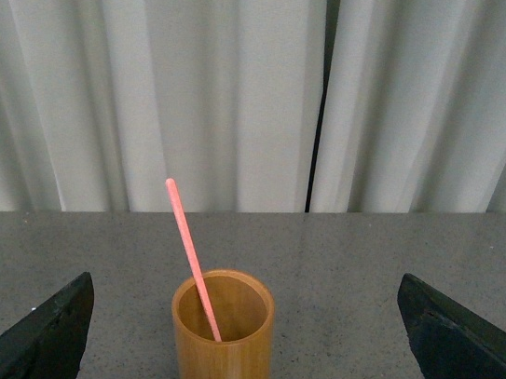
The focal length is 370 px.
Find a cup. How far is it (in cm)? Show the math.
Location: (223, 376)
Opposite edges: (176, 344), (270, 344)
Apparent span = 270 − 176 = 94 px
True span ≈ 7.3 cm
Distance = focal length × true span / apparent span = 370 × 7.3 / 94 = 28.7 cm
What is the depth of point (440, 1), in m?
0.485
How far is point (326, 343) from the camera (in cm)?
41.5
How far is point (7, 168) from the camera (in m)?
0.665
